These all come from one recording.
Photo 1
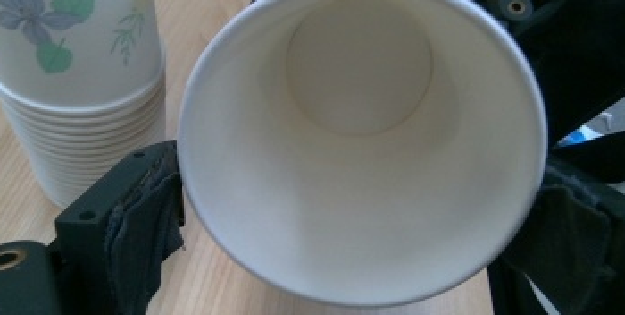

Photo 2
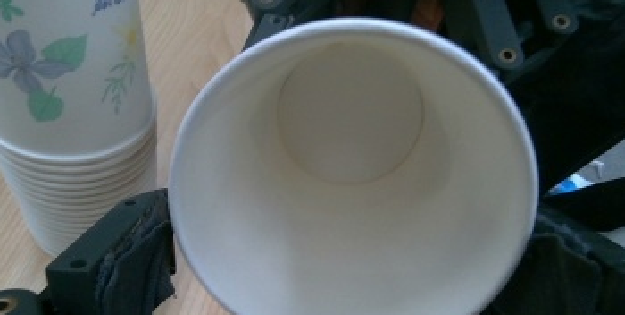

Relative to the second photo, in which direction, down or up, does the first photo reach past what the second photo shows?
down
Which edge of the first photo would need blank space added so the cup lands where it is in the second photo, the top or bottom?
top
